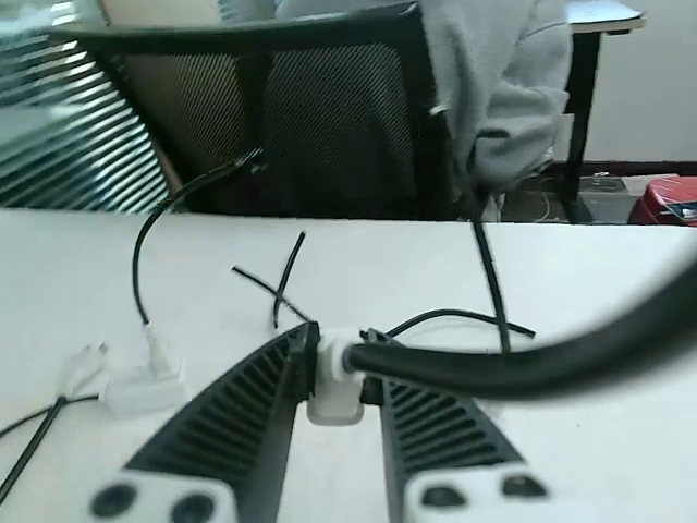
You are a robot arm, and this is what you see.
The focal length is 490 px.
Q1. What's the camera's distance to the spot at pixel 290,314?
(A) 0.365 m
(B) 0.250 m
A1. A

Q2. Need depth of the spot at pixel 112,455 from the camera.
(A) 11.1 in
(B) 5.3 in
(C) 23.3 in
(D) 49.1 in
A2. A

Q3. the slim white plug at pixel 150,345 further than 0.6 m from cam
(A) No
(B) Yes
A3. A

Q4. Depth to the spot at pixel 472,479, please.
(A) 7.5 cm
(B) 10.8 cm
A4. A

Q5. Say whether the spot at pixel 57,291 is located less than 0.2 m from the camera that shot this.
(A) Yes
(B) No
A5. B

